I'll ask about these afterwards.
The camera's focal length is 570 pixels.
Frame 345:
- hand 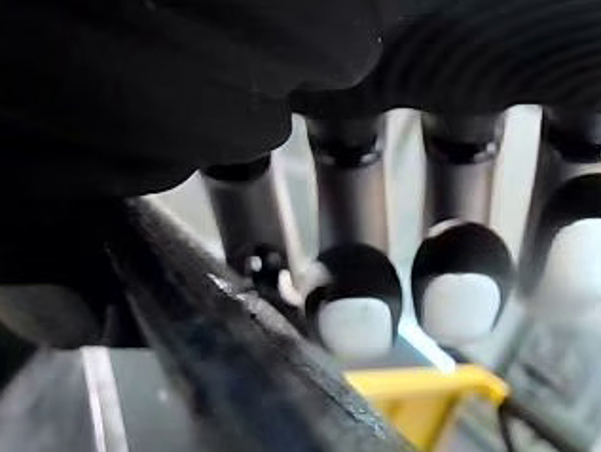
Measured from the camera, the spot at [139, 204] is 9 centimetres away.
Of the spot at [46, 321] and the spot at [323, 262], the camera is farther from the spot at [323, 262].
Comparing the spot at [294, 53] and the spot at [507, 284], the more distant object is the spot at [507, 284].
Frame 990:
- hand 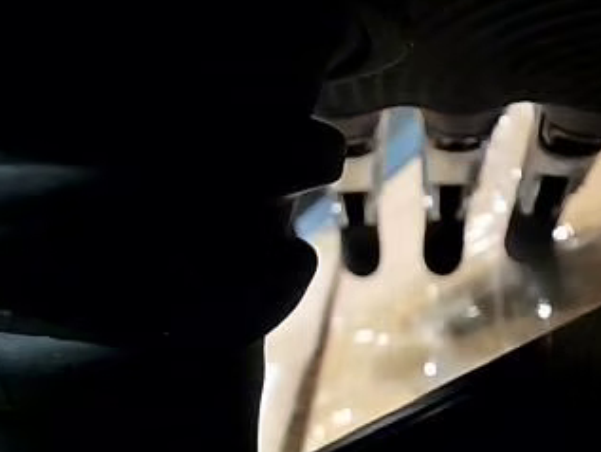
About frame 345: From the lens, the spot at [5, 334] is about 12 centimetres away.
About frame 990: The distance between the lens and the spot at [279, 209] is 6 centimetres.
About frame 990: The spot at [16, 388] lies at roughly 5 centimetres from the camera.
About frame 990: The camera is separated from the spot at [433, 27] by 6 centimetres.
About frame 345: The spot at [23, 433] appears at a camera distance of 10 centimetres.
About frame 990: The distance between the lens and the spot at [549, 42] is 6 centimetres.
